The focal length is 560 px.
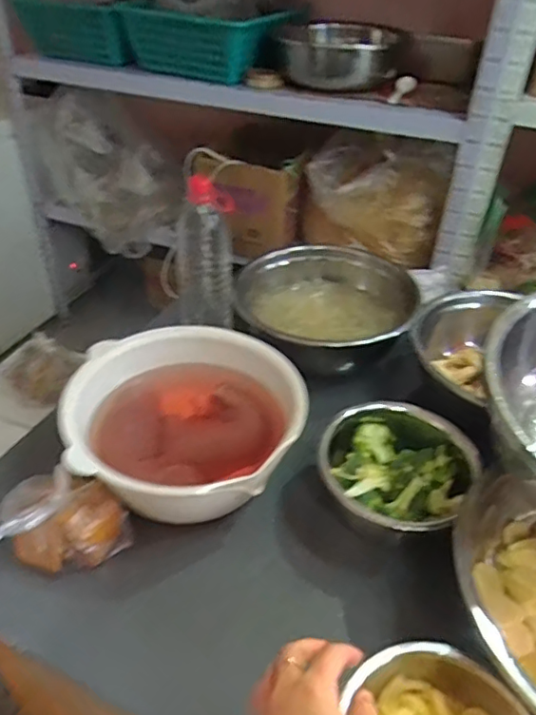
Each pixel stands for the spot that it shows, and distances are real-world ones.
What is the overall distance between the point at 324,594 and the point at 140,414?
35.0 centimetres

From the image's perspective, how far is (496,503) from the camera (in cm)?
77.5

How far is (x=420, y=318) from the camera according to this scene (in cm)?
95.5

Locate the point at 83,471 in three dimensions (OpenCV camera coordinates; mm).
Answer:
(-215, 132, 652)

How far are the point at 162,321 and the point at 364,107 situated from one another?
84.9 cm

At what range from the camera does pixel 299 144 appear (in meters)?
1.675

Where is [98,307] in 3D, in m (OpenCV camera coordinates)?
(-0.759, -0.223, 2.509)

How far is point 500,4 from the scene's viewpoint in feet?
4.147

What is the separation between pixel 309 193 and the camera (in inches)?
65.33

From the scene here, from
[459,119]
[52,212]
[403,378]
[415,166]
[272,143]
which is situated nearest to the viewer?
[403,378]

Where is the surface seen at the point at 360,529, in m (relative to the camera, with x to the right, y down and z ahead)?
(0.123, 0.228, 0.746)

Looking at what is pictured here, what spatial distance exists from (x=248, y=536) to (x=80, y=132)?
1.555 meters

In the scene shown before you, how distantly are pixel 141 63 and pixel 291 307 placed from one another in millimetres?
1096

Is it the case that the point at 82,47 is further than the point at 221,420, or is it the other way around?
the point at 82,47

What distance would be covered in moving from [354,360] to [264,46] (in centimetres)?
97.7

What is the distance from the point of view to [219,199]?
35.11 inches

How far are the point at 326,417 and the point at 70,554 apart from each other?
45.4cm

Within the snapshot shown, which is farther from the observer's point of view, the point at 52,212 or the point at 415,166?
the point at 52,212

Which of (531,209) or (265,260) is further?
(531,209)

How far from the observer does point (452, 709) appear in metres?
0.558

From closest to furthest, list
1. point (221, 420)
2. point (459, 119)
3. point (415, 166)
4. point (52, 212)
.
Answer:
point (221, 420) < point (459, 119) < point (415, 166) < point (52, 212)

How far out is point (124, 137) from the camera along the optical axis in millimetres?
1946

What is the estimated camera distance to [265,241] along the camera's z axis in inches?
66.45
